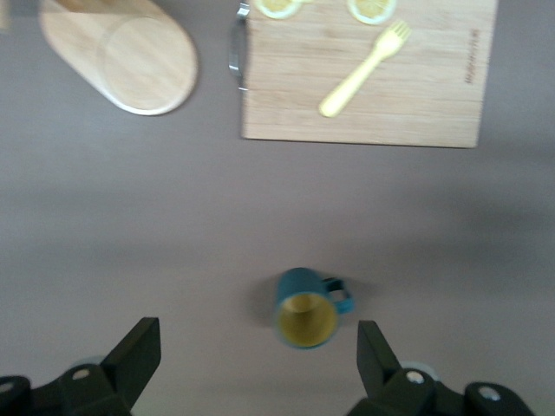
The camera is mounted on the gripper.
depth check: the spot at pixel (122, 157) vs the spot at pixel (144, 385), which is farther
the spot at pixel (122, 157)
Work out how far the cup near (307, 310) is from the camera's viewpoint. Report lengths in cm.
51 centimetres
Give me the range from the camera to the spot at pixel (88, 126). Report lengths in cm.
47 centimetres
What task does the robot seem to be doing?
It seems to be reaching down to pick up the mug.
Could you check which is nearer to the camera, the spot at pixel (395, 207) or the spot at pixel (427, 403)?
the spot at pixel (427, 403)
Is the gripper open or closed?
It is open.
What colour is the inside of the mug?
The inside of the mug is yellow.
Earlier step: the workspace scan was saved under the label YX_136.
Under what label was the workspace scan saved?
YX_136
